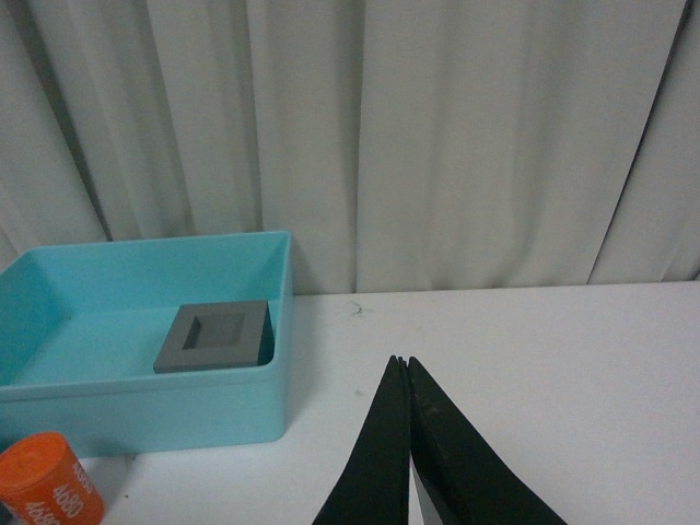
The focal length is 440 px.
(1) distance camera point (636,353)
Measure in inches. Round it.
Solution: 19 inches
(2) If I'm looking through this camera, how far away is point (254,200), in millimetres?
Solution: 515 millimetres
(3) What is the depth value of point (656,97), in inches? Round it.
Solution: 18 inches
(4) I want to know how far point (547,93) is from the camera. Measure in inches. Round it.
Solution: 18 inches
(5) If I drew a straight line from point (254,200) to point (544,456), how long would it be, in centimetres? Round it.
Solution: 40 centimetres
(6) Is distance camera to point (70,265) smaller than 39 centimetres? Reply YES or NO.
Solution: NO
